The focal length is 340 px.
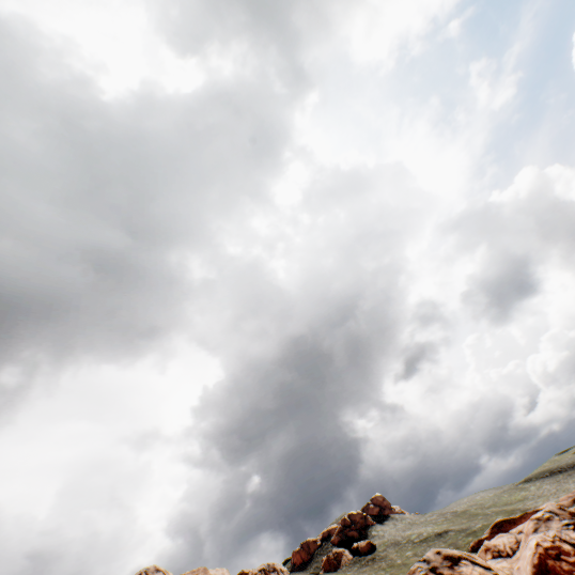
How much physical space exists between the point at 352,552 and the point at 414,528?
1604cm

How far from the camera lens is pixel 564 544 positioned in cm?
3573

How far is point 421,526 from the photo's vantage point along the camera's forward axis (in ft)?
256

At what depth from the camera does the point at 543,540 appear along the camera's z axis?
36413 mm

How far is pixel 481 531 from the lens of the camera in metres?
62.0

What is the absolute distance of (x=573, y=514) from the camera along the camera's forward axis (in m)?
41.2

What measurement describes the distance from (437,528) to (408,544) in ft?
27.0

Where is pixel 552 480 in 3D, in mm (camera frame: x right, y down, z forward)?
(58631, 42891, 74251)

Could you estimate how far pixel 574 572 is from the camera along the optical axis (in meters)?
32.7

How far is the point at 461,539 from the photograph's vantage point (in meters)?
62.3

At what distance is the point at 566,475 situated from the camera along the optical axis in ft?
240

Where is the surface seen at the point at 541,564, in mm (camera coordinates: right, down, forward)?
(25552, 27956, 33629)

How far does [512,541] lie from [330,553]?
141 feet

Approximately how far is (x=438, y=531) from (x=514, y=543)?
1066 inches

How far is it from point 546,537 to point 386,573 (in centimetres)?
3327

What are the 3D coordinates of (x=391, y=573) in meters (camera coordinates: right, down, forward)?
(18.11, 49.56, 58.19)

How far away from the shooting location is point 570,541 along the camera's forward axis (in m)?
35.9
